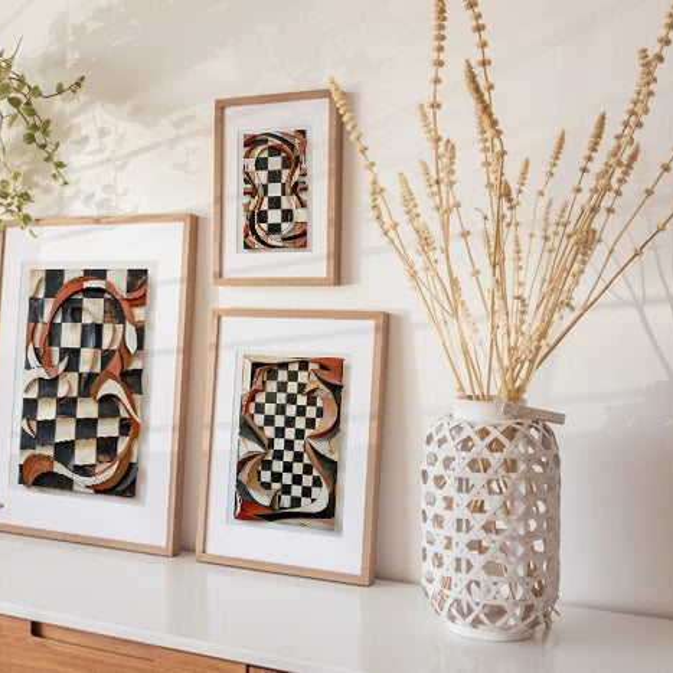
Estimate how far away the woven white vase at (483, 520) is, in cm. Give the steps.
Edges: (492, 401), (489, 641)
True size ≈ 35.9 cm
Apparent size = √((492 - 489)² + (641 - 401)²) = 240 px
Focal length ≈ 970 px
Depth = focal length × true size / apparent size = 970 × 35.9 / 240 = 145.1 cm
